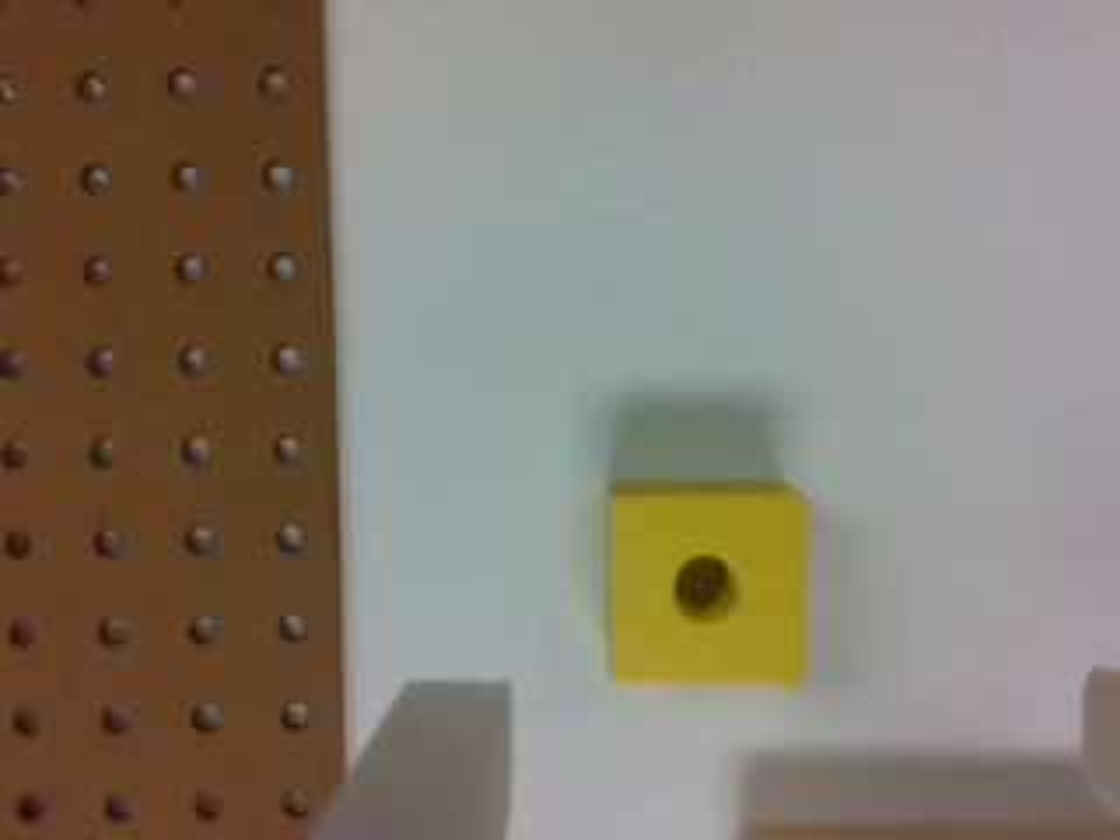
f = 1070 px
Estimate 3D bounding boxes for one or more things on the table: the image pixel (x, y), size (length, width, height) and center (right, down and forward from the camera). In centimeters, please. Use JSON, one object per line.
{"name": "yellow block", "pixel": [705, 579], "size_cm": [5.0, 4.9, 2.9], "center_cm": [3.8, 4.1, 29.0]}

